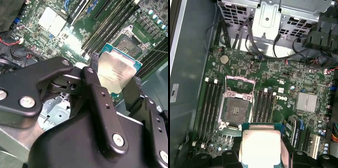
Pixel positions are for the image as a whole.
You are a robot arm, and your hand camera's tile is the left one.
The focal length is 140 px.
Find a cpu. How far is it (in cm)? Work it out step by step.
Location: (115, 71)
Edges: (97, 61), (129, 80)
Apparent span = sqrt((129 - 97)^2 + (80 - 61)^2) = 37 px
Physical span ≈ 4.1 cm
Depth = focal length * physical span / apparent span = 140 * 4.1 / 37 = 15.5 cm
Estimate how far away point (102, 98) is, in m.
0.08
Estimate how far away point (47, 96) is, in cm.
9.7
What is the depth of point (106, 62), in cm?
14.1
